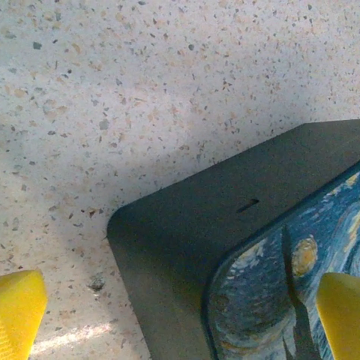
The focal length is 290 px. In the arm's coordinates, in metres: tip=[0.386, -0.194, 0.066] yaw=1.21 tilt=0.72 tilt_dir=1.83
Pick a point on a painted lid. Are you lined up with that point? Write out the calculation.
Painted lid: pixel (356, 226)
Going straight down, the gripper lands at: (180, 286)
Offset right in the picture ≈ 0.063 m
Offset up in the picture ≈ 0.015 m
Picture right, in the arm's axes = (cos(yaw), sin(yaw)) = (cos(1.21), sin(1.21)) = (0.353, 0.936)
Picture up, in the arm's axes = (-sin(yaw), cos(yaw)) = (-0.936, 0.353)
Move = offset right × picture right + offset up × picture up = 0.063 × (0.353, 0.936) + 0.015 × (-0.936, 0.353) = (0.008, 0.064) m
Target = tip + move = (0.386, -0.194) + (0.008, 0.064) = (0.394, -0.130) m
Length of the move = √(0.008² + 0.064²) = 0.064 m
Lined up (within 0.02 m)? 0.064 ≥ 0.02, so no
